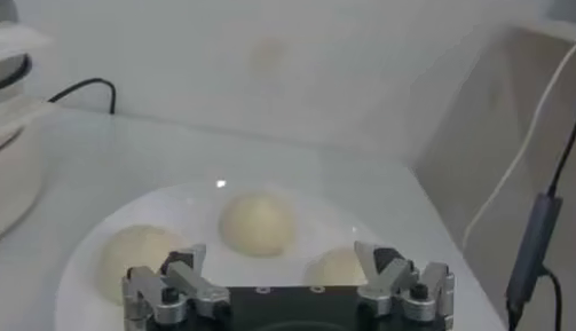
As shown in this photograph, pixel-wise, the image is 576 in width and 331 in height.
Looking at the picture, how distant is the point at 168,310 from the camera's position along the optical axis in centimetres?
13.8

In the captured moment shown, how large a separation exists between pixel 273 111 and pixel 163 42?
20.2 cm

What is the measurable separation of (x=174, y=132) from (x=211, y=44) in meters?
0.164

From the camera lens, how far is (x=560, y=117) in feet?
2.063

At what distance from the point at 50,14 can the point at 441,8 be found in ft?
1.919

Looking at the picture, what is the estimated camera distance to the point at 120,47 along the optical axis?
57.2cm

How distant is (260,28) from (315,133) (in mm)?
191

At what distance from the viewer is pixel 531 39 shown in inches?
22.86

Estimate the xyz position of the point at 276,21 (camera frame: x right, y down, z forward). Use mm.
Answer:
(-18, -214, 561)

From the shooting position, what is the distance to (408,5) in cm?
55.5

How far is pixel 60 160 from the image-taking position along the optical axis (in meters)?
0.513

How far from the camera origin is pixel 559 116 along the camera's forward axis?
0.628m

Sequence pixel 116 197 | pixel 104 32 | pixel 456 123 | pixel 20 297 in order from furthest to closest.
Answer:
1. pixel 456 123
2. pixel 104 32
3. pixel 116 197
4. pixel 20 297

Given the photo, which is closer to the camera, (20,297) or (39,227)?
(20,297)

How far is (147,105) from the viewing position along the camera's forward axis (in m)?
0.613

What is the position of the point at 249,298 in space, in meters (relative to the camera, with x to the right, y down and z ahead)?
(-0.017, 0.056, 0.157)

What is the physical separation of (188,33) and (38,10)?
0.233 metres

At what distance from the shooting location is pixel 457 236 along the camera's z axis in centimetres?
73.1

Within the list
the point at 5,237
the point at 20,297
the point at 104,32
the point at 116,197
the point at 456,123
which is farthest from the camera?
the point at 456,123

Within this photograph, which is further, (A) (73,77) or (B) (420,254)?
(A) (73,77)

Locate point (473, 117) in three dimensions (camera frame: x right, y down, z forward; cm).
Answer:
(30.0, -7.8, 63.1)

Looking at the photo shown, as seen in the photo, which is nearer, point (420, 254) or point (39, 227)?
point (39, 227)

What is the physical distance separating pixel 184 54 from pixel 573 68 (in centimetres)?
59.2
